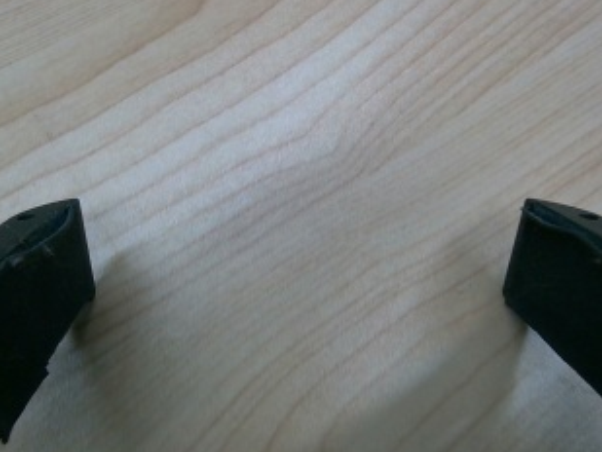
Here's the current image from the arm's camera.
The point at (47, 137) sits 11 cm from the camera.
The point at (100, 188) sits 10 cm from the camera.
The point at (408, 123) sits 12 cm from the camera.
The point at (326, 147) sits 11 cm from the camera.
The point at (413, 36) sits 13 cm from the camera.
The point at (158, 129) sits 11 cm from the camera.
